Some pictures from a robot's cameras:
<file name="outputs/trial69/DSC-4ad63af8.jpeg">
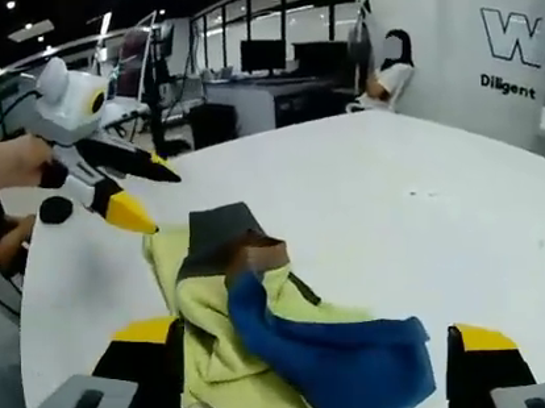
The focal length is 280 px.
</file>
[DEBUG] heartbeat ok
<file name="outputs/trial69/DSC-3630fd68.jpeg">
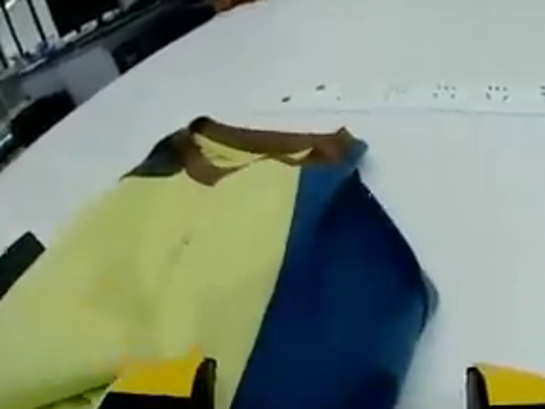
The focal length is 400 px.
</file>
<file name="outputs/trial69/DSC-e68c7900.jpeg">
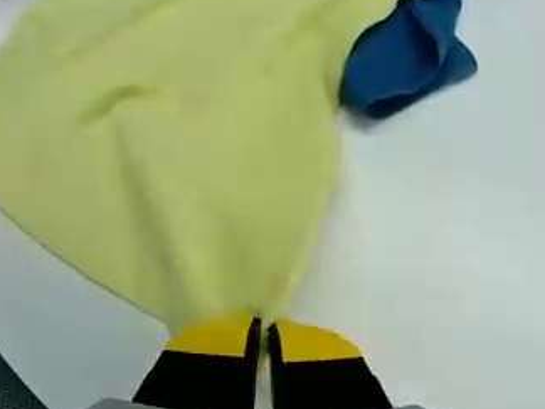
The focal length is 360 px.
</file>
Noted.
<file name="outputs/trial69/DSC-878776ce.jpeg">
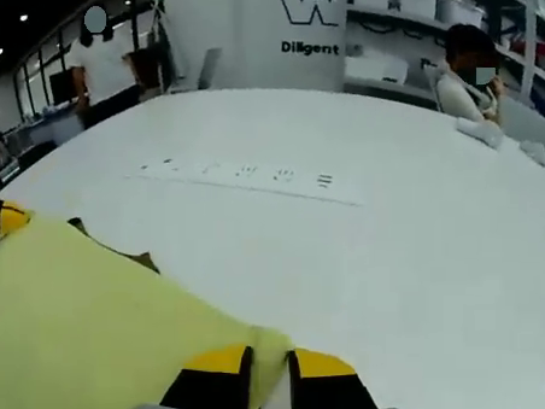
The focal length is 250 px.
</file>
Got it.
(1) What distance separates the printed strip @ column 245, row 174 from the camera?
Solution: Around 10.9 inches.
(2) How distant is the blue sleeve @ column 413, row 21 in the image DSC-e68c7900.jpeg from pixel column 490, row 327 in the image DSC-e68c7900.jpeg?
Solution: My estimate is 6.7 inches.
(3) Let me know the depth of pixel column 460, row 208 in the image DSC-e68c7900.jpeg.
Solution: Depth: 6.0 inches.
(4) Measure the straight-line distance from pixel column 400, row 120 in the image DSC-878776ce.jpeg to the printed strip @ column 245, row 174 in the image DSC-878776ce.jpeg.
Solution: Close to 16.4 inches.
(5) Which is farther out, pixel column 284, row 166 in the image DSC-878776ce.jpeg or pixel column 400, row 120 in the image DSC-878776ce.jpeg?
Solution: Pixel column 400, row 120 in the image DSC-878776ce.jpeg sits farther back.
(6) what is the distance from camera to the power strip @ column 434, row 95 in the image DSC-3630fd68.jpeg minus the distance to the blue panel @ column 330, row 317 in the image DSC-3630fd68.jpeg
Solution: Around 5.7 inches, I think.
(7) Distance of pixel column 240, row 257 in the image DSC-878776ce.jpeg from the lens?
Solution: About 6.9 inches from the camera.
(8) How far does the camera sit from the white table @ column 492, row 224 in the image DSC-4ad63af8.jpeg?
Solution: Maybe 12.4 inches.
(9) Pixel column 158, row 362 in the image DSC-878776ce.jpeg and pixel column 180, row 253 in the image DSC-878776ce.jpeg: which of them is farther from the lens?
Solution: My answer is pixel column 180, row 253 in the image DSC-878776ce.jpeg.
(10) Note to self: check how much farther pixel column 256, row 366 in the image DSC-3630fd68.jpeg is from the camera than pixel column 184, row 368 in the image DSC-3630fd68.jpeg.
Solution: 1.5 inches farther.
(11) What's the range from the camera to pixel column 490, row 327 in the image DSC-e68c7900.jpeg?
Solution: 5.2 inches from the camera.
